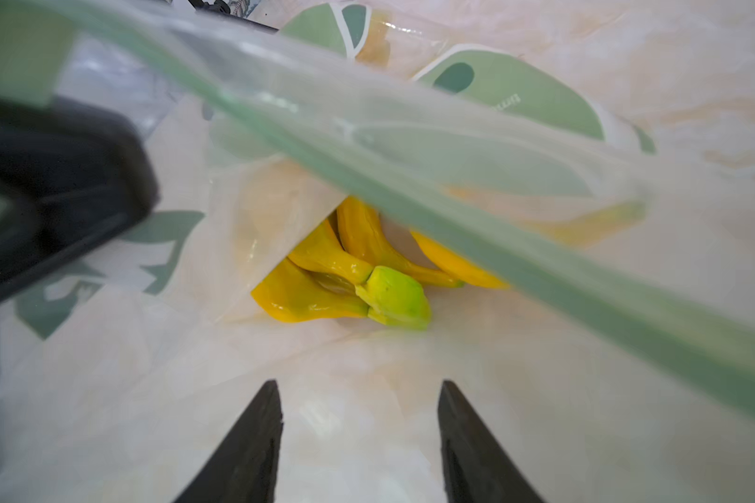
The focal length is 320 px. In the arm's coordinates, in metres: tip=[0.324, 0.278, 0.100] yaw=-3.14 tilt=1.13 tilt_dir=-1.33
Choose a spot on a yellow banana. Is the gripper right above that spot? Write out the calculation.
Yellow banana: pixel (287, 295)
Spot straight below the gripper: (441, 427)
Gap right in the picture ≈ -0.069 m
Gap up in the picture ≈ 0.060 m
Picture right, in the arm's axes = (cos(yaw), sin(yaw)) = (cos(-3.14), sin(-3.14)) = (-1.000, -0.002)
Picture up, in the arm's axes = (-sin(yaw), cos(yaw)) = (0.002, -1.000)
Move = gap right × picture right + gap up × picture up = -0.069 × (-1.000, -0.002) + 0.060 × (0.002, -1.000) = (0.069, -0.060) m
Target = tip + move = (0.324, 0.278) + (0.069, -0.060) = (0.393, 0.218) m
Distance to move = √(0.069² + (-0.060)²) = 0.091 m
Lined up (within 0.02 m)? 0.091 ≥ 0.02, so no
